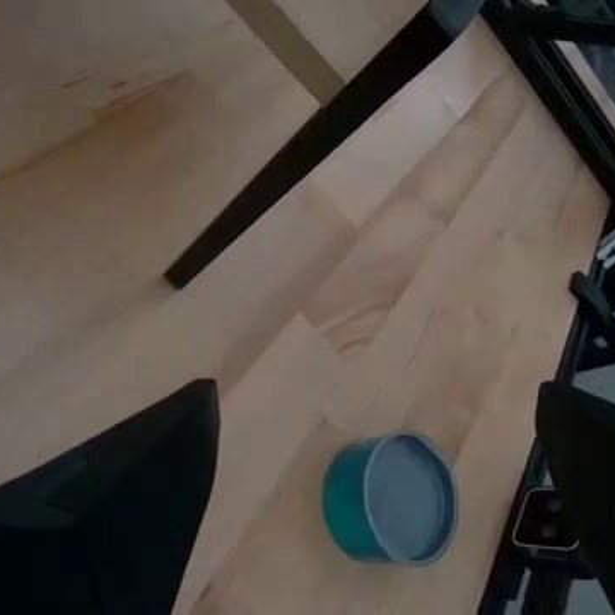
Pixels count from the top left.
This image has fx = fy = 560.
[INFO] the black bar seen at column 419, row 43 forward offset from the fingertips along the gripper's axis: 2 in
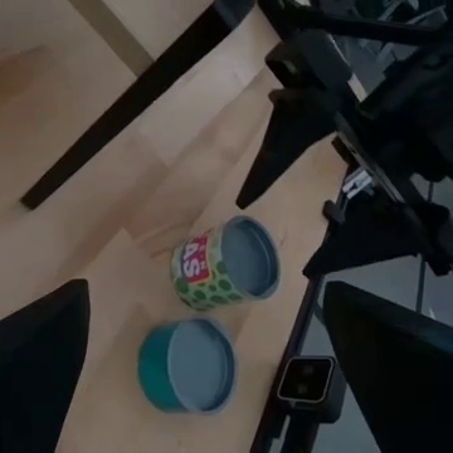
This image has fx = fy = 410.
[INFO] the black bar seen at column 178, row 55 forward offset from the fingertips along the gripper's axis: 2 in
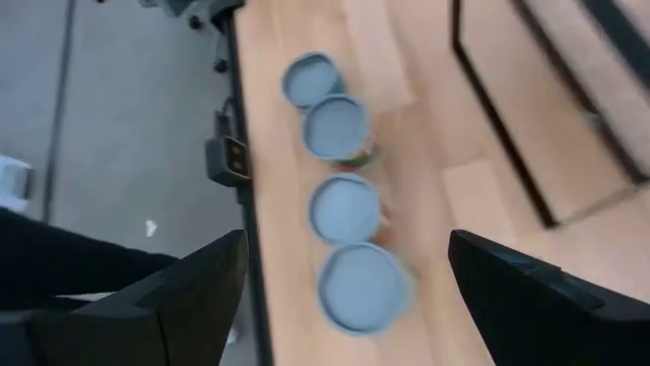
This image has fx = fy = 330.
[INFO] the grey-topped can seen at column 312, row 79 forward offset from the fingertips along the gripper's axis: 11 in
